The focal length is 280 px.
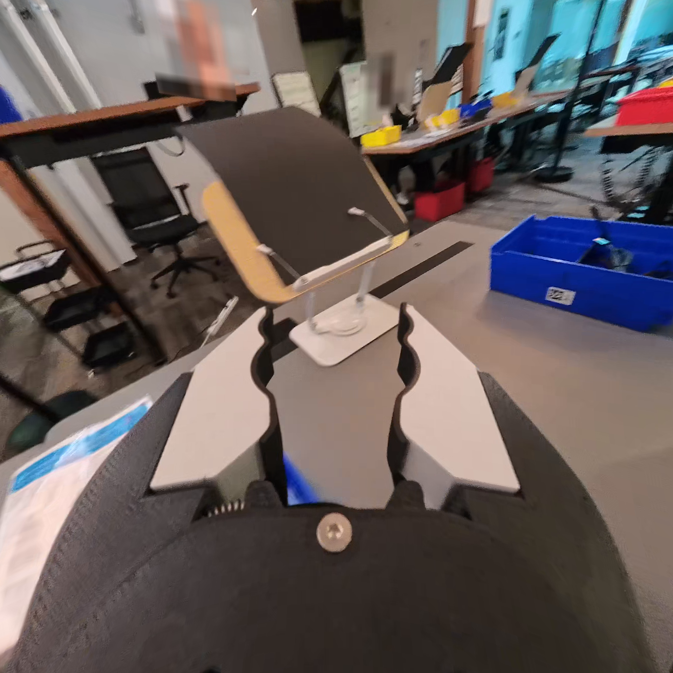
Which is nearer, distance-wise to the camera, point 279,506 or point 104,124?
point 279,506

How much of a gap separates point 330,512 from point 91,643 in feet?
0.118

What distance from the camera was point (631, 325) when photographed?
1.605ft

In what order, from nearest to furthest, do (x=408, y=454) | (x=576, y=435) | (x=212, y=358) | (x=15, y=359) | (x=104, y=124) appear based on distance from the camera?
(x=408, y=454) → (x=212, y=358) → (x=576, y=435) → (x=104, y=124) → (x=15, y=359)

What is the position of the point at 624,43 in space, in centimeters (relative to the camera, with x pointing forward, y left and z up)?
(424.0, -432.4, 439.3)

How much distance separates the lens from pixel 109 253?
3252mm

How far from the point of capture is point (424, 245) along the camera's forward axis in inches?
34.69

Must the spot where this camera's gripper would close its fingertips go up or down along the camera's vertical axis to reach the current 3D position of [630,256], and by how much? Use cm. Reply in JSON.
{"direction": "up", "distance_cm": 14.0}

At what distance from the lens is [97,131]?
1213 millimetres

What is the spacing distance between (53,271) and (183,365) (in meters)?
1.429

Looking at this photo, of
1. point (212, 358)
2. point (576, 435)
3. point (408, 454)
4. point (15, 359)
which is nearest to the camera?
point (408, 454)

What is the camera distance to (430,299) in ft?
2.177

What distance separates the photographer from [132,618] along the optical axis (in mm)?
40

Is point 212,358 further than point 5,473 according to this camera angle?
No

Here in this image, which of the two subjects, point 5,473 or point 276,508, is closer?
point 276,508

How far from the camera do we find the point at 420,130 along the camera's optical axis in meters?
2.757

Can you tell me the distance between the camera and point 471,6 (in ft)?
10.697

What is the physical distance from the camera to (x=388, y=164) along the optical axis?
2.450 m

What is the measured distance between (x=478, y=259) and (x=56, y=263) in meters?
2.015

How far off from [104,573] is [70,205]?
4.153 m

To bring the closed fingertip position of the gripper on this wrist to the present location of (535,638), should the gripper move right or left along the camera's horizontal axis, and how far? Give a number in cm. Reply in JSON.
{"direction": "right", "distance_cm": 2.7}

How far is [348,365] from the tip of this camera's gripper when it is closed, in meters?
0.400

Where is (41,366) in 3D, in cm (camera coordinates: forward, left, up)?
(200.8, 210.1, -21.6)

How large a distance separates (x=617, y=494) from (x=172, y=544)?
46.0 centimetres

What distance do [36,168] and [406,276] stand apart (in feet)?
12.530

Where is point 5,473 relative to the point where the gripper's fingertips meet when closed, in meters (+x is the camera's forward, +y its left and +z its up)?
(0.357, 0.596, -0.261)

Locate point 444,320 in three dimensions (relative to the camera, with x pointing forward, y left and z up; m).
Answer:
(0.596, -0.229, 0.034)
